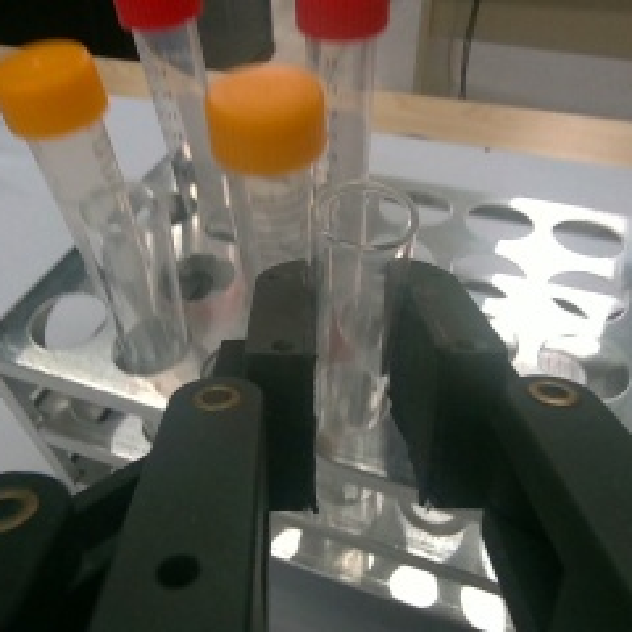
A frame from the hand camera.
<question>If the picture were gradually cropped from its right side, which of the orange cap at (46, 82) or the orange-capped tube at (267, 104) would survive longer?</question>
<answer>the orange cap</answer>
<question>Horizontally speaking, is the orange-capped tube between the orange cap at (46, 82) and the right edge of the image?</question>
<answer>yes</answer>
